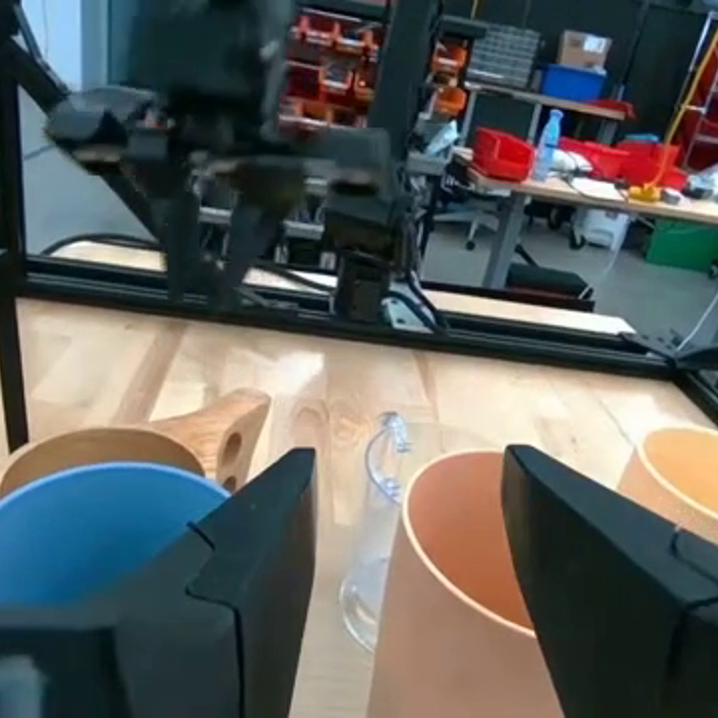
On a mirror-reversed display of this view, which side of the orange cup located at column 459, row 669 would the blue cup located at column 88, row 521 show up on, right or left?
Right
In the camera image, which one lacks the other on its right side: the blue cup located at column 88, row 521 or the orange cup located at column 459, row 669?
The orange cup
